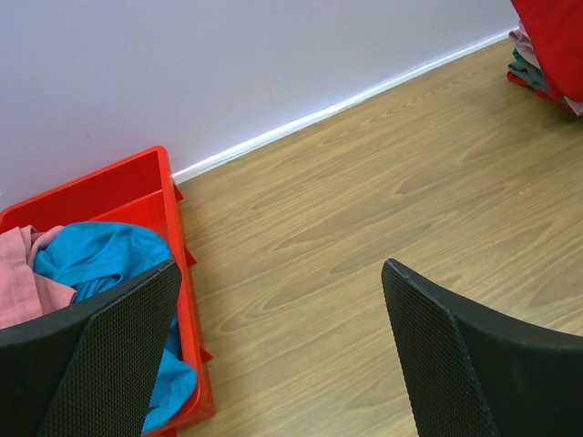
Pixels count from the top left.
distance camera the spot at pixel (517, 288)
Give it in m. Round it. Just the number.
0.38
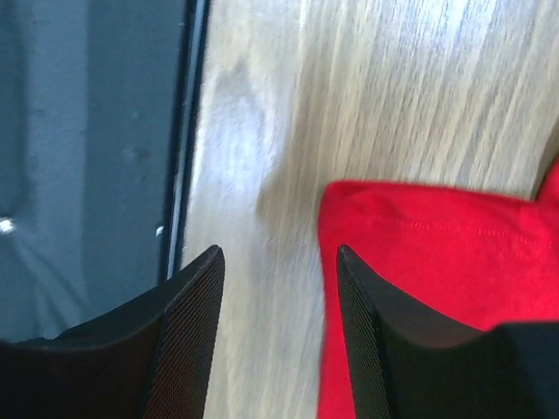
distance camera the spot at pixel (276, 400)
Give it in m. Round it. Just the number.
0.21
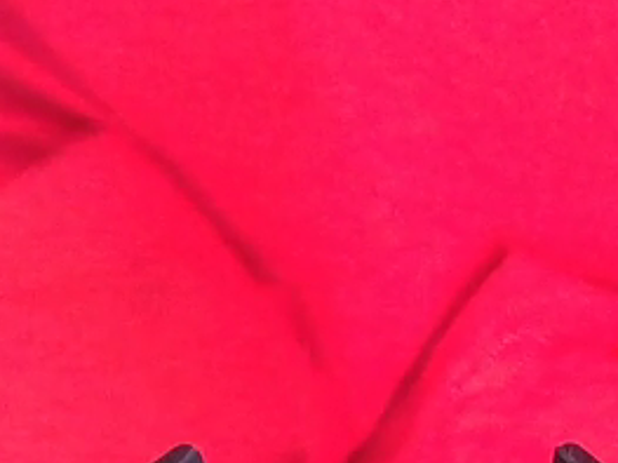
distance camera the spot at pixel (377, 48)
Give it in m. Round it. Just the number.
0.21
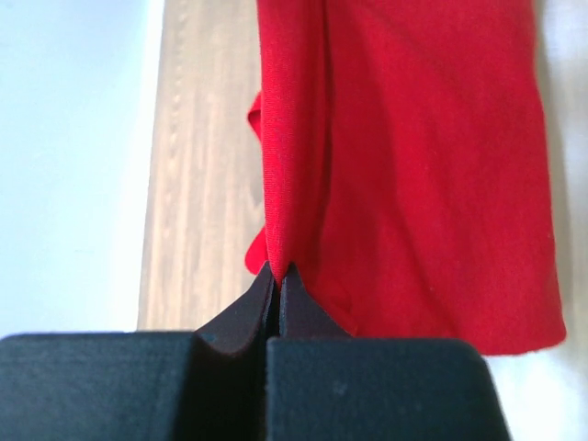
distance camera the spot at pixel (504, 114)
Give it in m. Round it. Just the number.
0.19
